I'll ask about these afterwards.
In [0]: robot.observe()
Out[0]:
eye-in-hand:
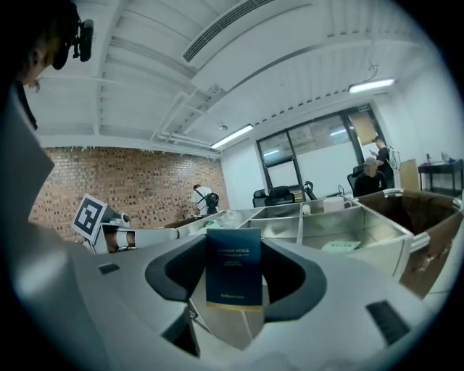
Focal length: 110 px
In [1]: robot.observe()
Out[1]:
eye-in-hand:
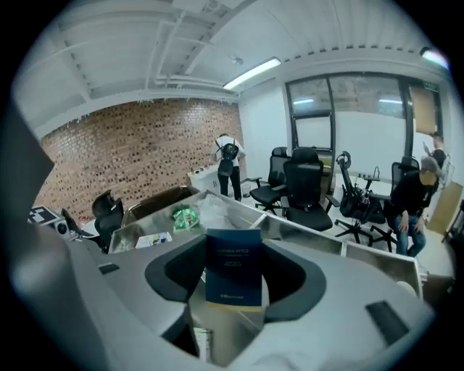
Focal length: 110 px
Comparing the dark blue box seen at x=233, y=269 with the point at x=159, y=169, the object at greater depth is the point at x=159, y=169.
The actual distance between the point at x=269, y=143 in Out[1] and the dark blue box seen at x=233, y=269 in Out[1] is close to 2.8 m.
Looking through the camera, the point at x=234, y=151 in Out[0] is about 3.4 m away.
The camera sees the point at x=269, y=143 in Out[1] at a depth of 2.5 m.
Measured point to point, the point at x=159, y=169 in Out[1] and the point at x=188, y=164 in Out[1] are 0.6 m apart.
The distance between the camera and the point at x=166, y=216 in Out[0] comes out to 2.0 m.
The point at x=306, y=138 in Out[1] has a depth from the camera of 2.1 m.
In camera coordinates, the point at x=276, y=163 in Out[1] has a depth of 1.7 m.
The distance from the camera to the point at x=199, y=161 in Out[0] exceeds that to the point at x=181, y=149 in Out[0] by 0.5 m.
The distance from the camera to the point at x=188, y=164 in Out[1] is 2.2 m.
